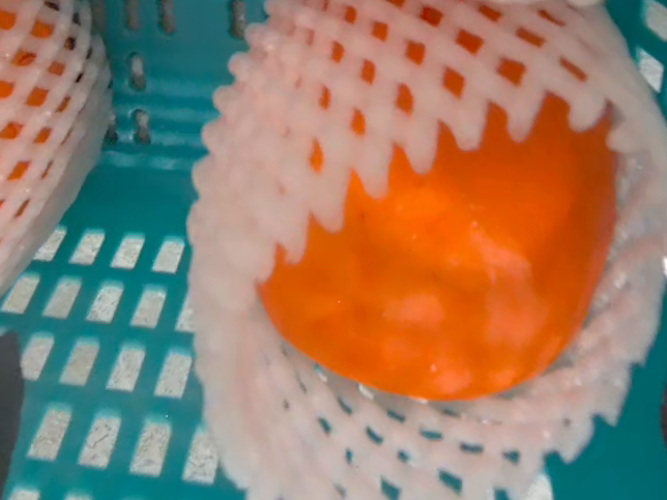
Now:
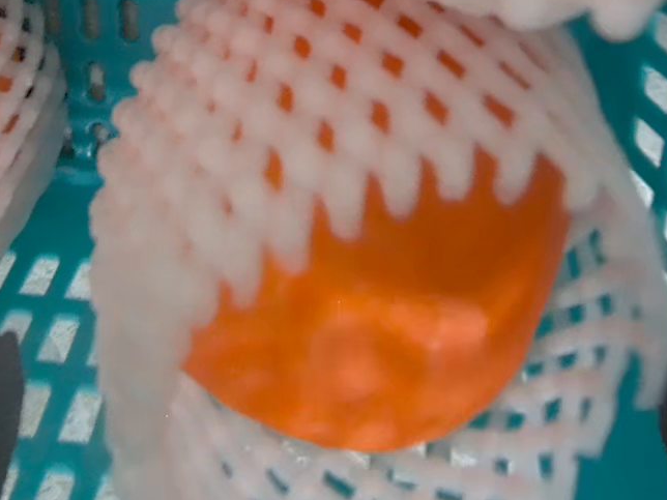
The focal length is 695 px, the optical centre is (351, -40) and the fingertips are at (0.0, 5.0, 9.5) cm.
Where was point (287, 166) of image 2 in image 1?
[325, 150]
